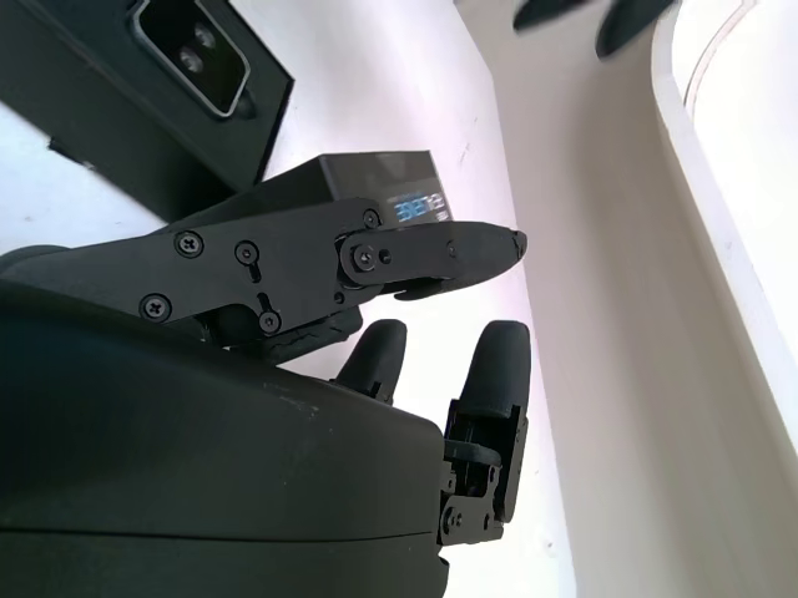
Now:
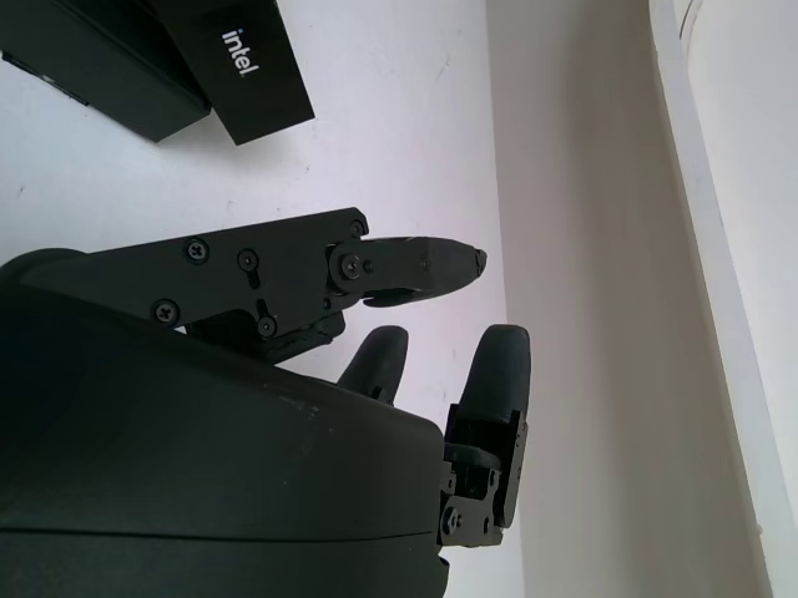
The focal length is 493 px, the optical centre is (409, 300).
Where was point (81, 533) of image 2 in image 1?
on the gripper
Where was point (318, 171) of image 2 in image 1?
hidden
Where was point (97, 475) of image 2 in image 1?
on the gripper
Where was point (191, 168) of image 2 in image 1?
hidden
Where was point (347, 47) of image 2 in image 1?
[366, 144]
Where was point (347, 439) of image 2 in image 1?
on the gripper
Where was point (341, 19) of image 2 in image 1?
[359, 118]
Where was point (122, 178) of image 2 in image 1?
hidden
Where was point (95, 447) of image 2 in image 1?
on the gripper
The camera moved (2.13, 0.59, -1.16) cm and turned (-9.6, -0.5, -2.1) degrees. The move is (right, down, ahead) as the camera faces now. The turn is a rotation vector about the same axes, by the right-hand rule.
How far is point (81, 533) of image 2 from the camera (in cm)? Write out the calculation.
Match in image 1: it moves with the camera, so can't triangulate
Depth by eye: about 4.8 cm
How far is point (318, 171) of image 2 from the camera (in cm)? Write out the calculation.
Match in image 1: hidden, so can't triangulate
Depth by eye: about 30.1 cm
